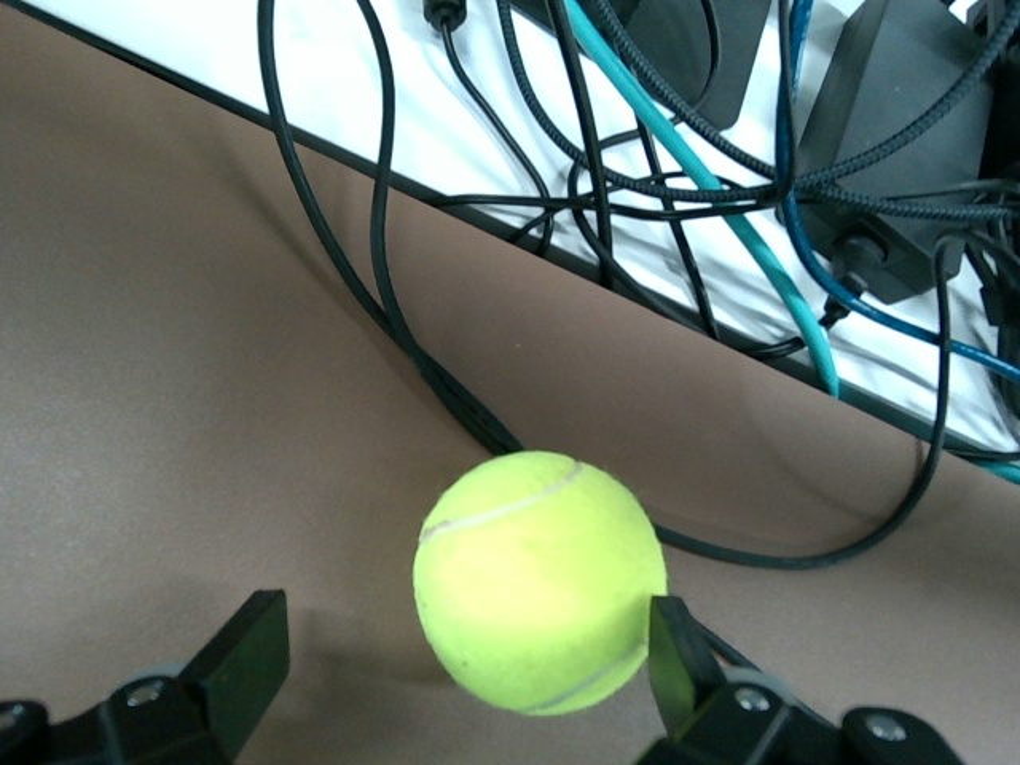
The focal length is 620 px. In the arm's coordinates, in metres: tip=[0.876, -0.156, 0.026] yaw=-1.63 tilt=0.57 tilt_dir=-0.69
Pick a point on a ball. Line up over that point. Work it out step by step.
Ball: pixel (541, 582)
Spot straight below the gripper: (473, 609)
Offset right in the picture ≈ 0.008 m
Offset up in the picture ≈ 0.006 m
Picture right, in the arm's axes = (cos(yaw), sin(yaw)) = (cos(-1.63), sin(-1.63)) = (-0.059, -0.998)
Picture up, in the arm's axes = (-sin(yaw), cos(yaw)) = (0.998, -0.059)
Move = offset right * picture right + offset up * picture up = 0.008 * (-0.059, -0.998) + 0.006 * (0.998, -0.059) = (0.006, -0.008) m
Goal = tip + move = (0.876, -0.156) + (0.006, -0.008) = (0.882, -0.164) m
Length of the move = sqrt(0.006^2 + (-0.008)^2) = 0.010 m
Lined up before moving (within 0.02 m)? 0.010 < 0.02, so yes
